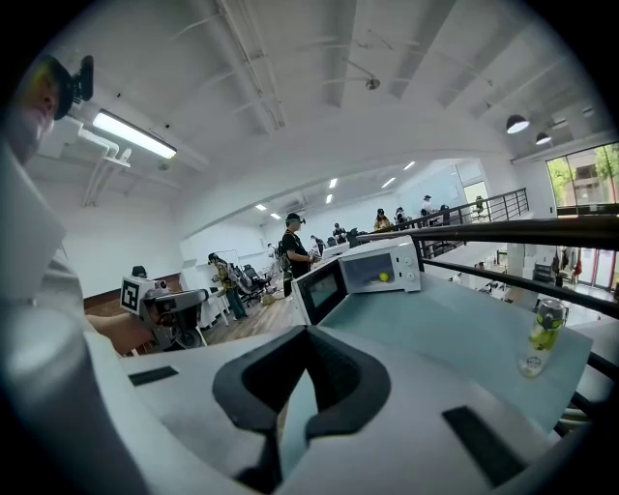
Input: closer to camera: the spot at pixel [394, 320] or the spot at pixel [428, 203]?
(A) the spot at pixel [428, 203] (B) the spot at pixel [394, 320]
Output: (B)
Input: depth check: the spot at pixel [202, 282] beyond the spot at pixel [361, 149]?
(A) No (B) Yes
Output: (B)
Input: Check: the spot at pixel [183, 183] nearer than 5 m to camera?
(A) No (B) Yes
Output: (B)
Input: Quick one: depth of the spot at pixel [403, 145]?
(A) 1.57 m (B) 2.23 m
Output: (B)
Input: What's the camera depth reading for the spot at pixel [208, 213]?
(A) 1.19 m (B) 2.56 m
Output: (B)
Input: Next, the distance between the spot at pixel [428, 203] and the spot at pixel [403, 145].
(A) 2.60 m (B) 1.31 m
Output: (A)
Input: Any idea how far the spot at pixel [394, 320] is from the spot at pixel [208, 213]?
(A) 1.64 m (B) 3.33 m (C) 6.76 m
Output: (B)
